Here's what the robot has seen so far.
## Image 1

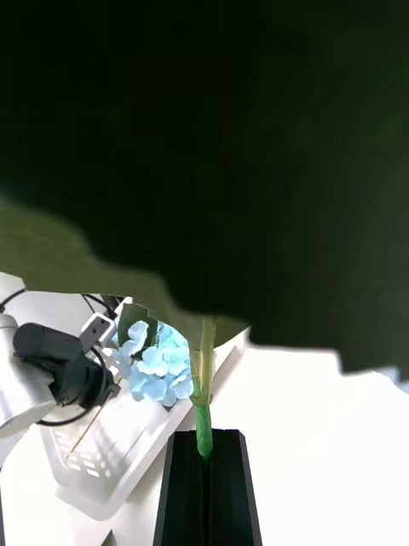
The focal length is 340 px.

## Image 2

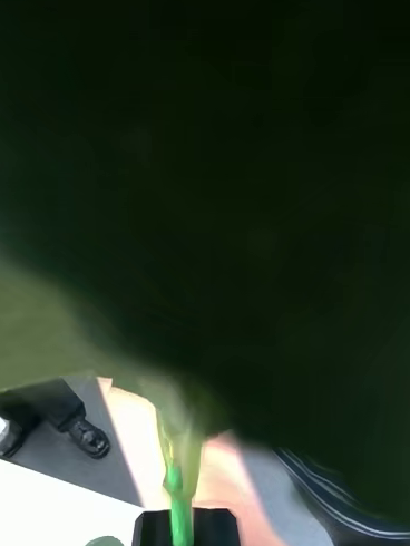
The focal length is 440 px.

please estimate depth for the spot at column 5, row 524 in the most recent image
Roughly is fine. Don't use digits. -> twenty-four inches
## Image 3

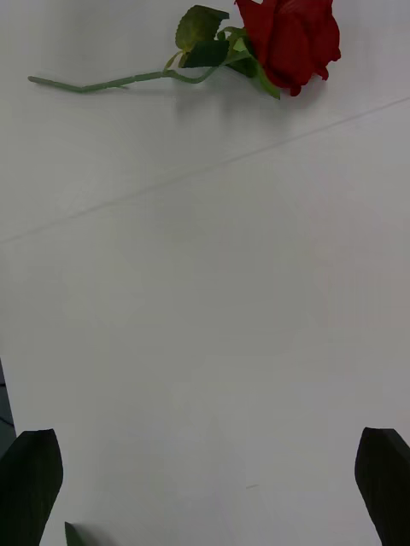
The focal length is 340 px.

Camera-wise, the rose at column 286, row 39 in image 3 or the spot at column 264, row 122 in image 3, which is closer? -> the rose at column 286, row 39 in image 3
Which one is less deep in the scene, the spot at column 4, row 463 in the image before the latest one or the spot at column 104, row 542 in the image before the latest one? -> the spot at column 104, row 542 in the image before the latest one
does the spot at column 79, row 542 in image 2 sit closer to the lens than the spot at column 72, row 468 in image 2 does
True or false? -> true
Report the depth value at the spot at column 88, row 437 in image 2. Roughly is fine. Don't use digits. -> sixty-four inches
